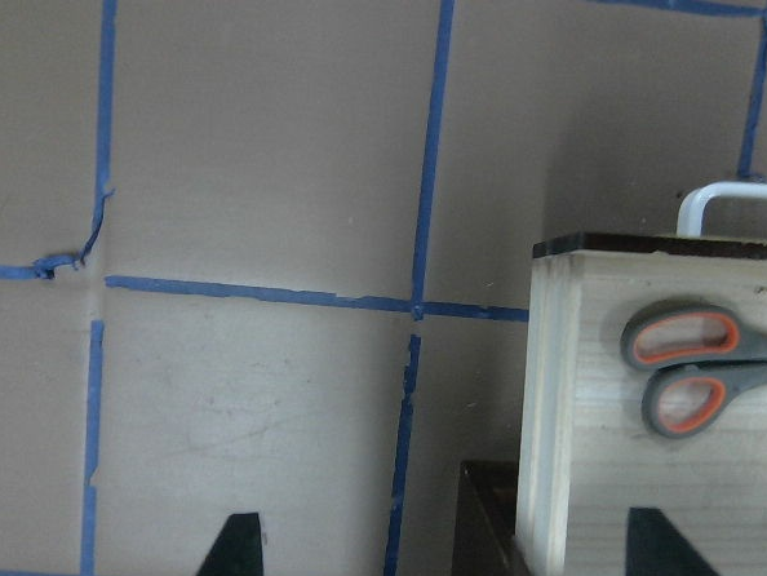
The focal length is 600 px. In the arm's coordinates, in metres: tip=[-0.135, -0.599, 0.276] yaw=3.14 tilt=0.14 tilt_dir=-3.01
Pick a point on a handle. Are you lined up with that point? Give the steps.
Handle: pixel (690, 220)
Where the gripper would land: (358, 358)
Error right in the picture ≈ 0.220 m
Error up in the picture ≈ 0.095 m
Picture right, in the arm's axes = (cos(yaw), sin(yaw)) = (cos(3.14), sin(3.14)) = (-1.000, 0.002)
Picture up, in the arm's axes = (-sin(yaw), cos(yaw)) = (-0.002, -1.000)
Move = error right × picture right + error up × picture up = 0.220 × (-1.000, 0.002) + 0.095 × (-0.002, -1.000) = (-0.220, -0.095) m
New position = tip + move = (-0.135, -0.599) + (-0.220, -0.095) = (-0.355, -0.694) m
Distance to move = √((-0.220)² + (-0.095)²) = 0.240 m
Lined up (within 0.02 m)? 0.240 ≥ 0.02, so no
